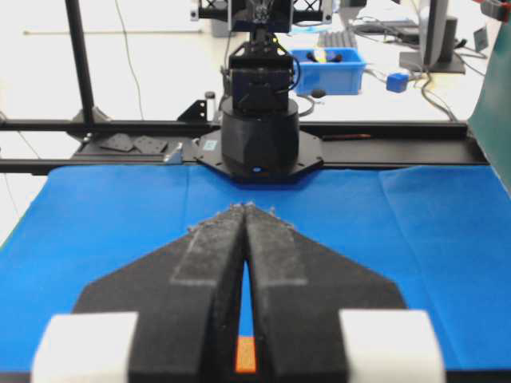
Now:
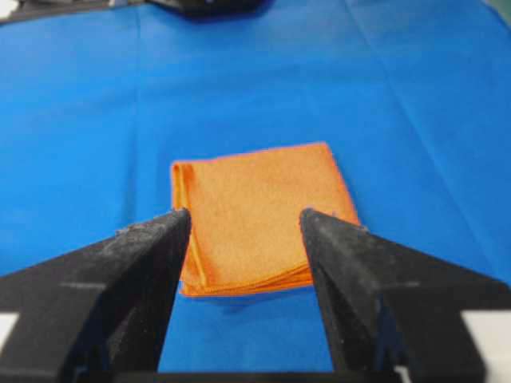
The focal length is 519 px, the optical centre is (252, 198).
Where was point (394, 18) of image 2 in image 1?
[426, 209]
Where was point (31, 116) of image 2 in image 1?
[77, 261]
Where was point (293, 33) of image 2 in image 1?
[330, 211]
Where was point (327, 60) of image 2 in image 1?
[361, 242]
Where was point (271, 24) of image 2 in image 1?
[311, 199]
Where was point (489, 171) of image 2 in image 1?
out of view
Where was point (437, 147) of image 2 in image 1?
[465, 351]
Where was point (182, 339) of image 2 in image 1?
out of view
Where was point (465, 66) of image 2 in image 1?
[494, 267]
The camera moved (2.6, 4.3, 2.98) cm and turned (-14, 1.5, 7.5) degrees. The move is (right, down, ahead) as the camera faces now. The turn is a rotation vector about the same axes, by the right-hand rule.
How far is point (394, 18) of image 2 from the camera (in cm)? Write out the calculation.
Same point in image 1: (426, 209)
Lens distortion: small
With the camera's turn undone = (426, 209) rotated by (14, -1.5, -7.5) degrees = (408, 58)
Disparity in y = 58 - 18 = 40 px
Pixels from centre = 58 - 198 = -140 px
Depth = (focal length · move down - pixels from centre · move ahead) / disparity = (519 · 4.3 - (-140) · 2.98) / 40 = (2231.7 - (-417.2)) / 40 = 2648.9 / 40 = 66.2 cm
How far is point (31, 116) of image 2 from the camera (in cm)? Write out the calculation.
Same point in image 1: (77, 261)
Lens distortion: small
With the camera's turn undone = (77, 261) rotated by (14, -1.5, -7.5) degrees = (64, 157)
Disparity in y = 157 - 116 = 41 px
Pixels from centre = 157 - 198 = -41 px
Depth = (focal length · move down - pixels from centre · move ahead) / disparity = (519 · 4.3 - (-41) · 2.98) / 41 = (2231.7 - (-122.18)) / 41 = 2353.88 / 41 = 57.4 cm
